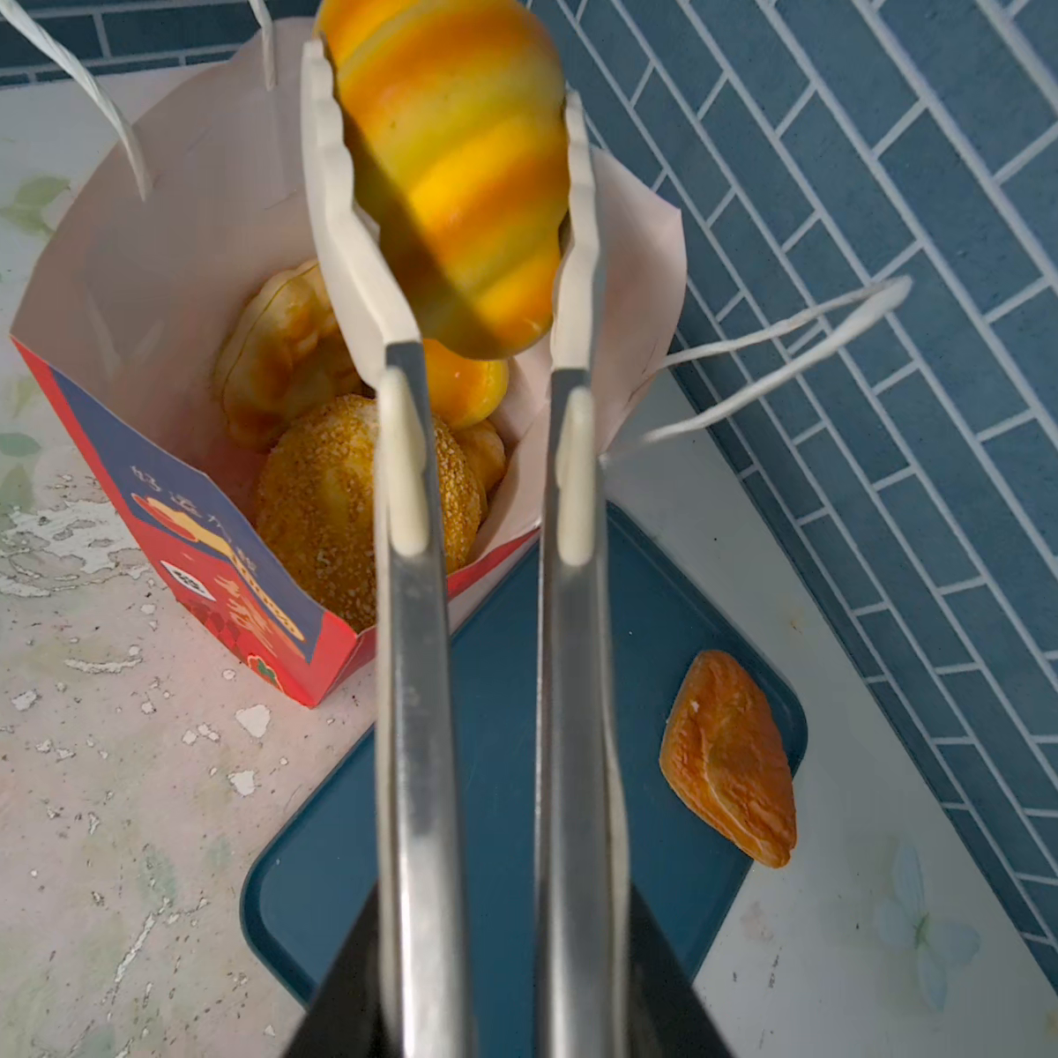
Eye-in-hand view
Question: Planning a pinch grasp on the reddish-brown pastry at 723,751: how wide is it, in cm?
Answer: My estimate is 8.6 centimeters.

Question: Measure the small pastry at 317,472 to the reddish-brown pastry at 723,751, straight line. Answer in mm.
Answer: 337 millimeters or so.

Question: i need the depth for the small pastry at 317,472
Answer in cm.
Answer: The depth is 26.8 centimeters.

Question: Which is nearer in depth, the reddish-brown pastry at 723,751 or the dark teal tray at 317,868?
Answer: The dark teal tray, by the look of it.

